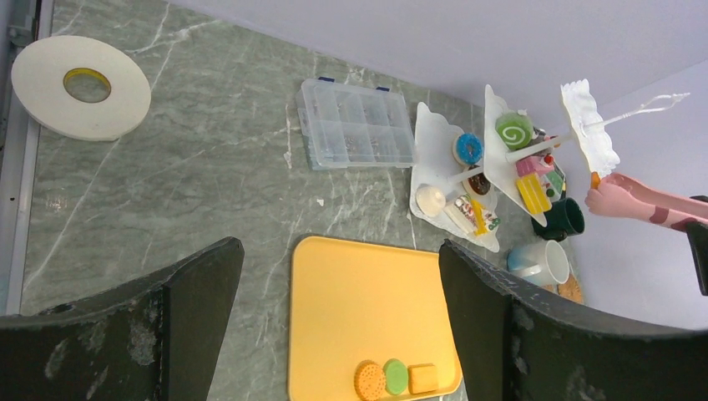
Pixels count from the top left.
| d_depth(the point at column 340, row 164, the point at column 467, row 309) | 416 mm |
| the point at column 340, row 164 to the point at column 56, row 241 straight line | 338 mm |
| the point at column 300, row 102 distance to camera | 537 mm |
| the point at column 679, row 114 vs the point at column 56, row 241 nearer | the point at column 56, row 241 |
